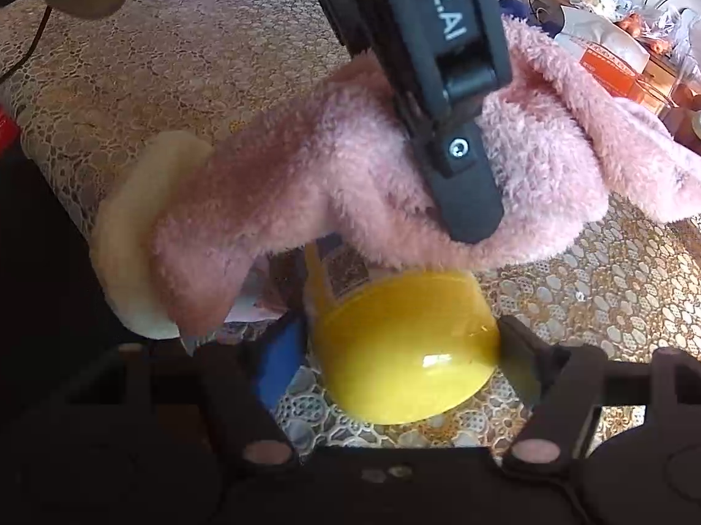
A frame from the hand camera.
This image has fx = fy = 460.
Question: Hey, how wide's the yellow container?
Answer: Roughly 50 mm.

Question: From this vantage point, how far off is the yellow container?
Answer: The yellow container sits about 111 mm away.

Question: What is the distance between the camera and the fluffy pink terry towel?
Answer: That's 118 mm.

